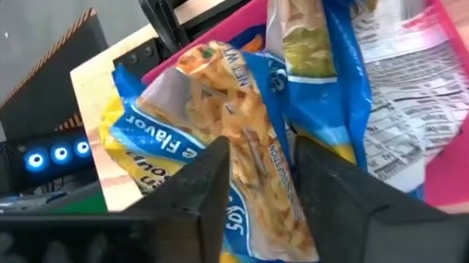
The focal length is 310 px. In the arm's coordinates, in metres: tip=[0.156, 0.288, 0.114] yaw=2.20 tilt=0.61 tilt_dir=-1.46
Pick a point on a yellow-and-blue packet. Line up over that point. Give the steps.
Yellow-and-blue packet: pixel (232, 140)
Spot straight below the gripper: (263, 149)
Gap right in the image: about -0.007 m
Gap up in the image: about 0.004 m
Image right, in the arm's axes = (cos(yaw), sin(yaw)) = (cos(2.20), sin(2.20)) = (-0.589, 0.808)
Image up, in the arm's axes = (-sin(yaw), cos(yaw)) = (-0.808, -0.589)
Move = gap right * image right + gap up * image up = -0.007 * (-0.589, 0.808) + 0.004 * (-0.808, -0.589) = (0.001, -0.008) m
New position = tip + move = (0.156, 0.288) + (0.001, -0.008) = (0.157, 0.280) m
Length of the move = sqrt(0.001^2 + (-0.008)^2) = 0.008 m
Lined up already (within 0.02 m)? 0.008 < 0.02, so yes
